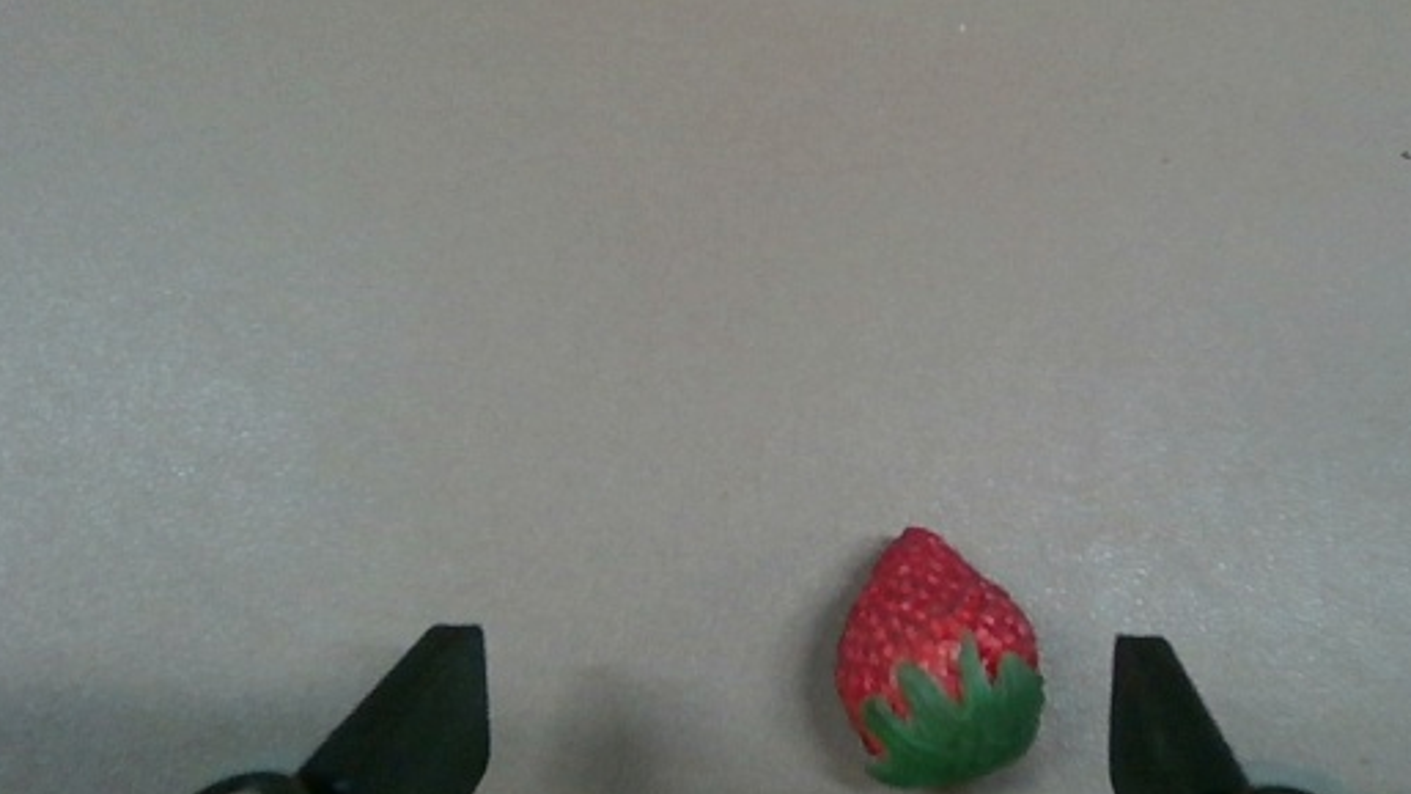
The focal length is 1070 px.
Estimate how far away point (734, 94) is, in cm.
20.5
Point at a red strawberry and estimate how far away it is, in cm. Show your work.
Pixel: (934, 658)
Edge pixels: (887, 547), (982, 772)
Span in the image = sqrt((982 - 887)^2 + (772 - 547)^2) = 244 px
Physical span ≈ 3.5 cm
Depth = focal length * physical span / span in the image = 1070 * 3.5 / 244 = 15.3 cm
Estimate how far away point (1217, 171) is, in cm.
21.3
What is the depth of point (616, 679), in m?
0.168
